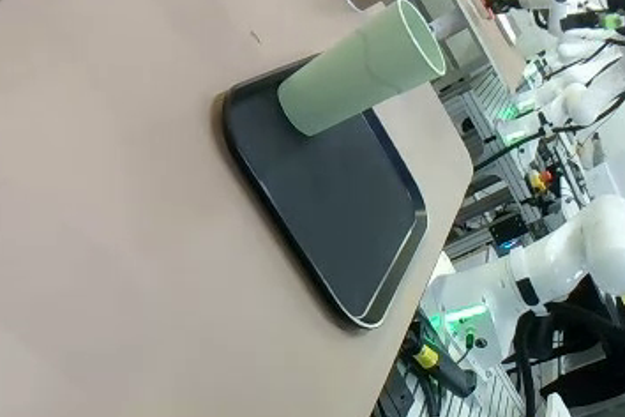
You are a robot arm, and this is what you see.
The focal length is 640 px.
**How long is the mint cup at its longest point in inches? Just the number.**
6.8

**Which has the lower depth value, the tray or the mint cup?**
mint cup

